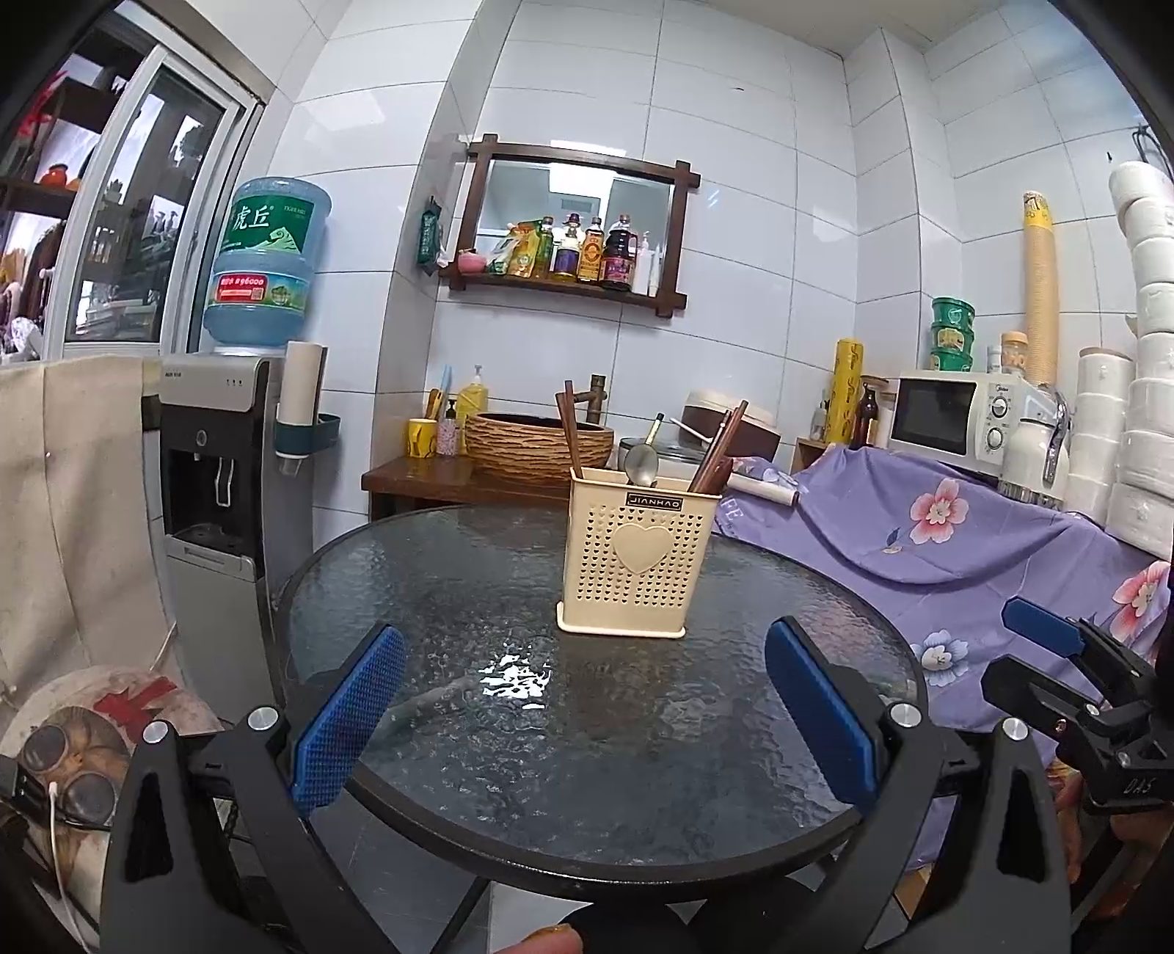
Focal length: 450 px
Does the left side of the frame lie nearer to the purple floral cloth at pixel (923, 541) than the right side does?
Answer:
No.
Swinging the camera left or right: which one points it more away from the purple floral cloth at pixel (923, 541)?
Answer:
Left.
